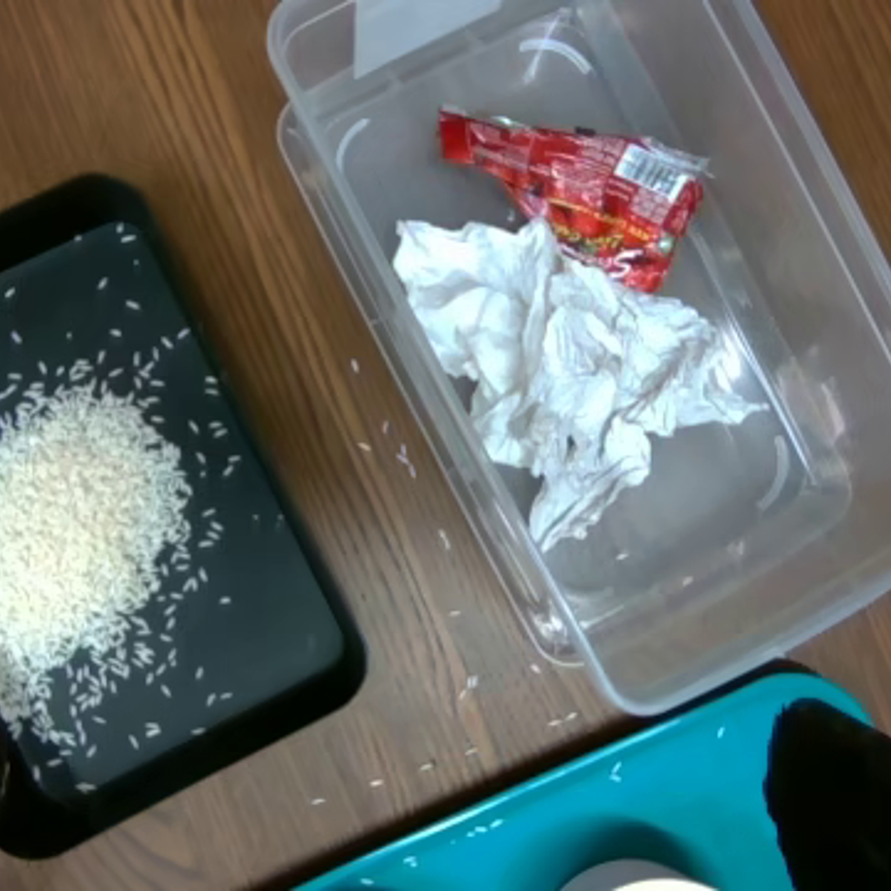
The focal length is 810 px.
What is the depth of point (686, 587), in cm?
42.1
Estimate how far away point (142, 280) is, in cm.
40.0
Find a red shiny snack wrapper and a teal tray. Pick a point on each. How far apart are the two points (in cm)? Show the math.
Red shiny snack wrapper: at (615, 189), depth ≈ 38.7 cm
Teal tray: at (659, 800), depth ≈ 41.7 cm
Difference in the image plane ≈ 31.0 cm
Depth difference = 41.7 - 38.7 = 3.0 cm
Distance = √(difference in the image plane² + depth difference²) = √(31.0² + 3.0²) = 31.1 cm
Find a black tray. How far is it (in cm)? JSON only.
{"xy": [263, 629], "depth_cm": 40.3}
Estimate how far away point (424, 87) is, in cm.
41.3
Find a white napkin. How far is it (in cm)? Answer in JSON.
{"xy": [587, 355], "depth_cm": 38.1}
